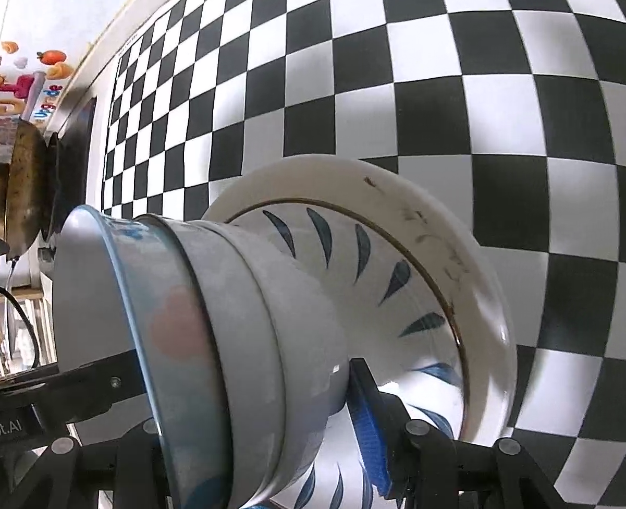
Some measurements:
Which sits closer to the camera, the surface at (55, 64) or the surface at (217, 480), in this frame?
the surface at (217, 480)
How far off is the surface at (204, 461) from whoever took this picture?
6.4 centimetres
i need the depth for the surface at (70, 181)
44.0 centimetres
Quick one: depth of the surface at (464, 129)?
12.1 centimetres
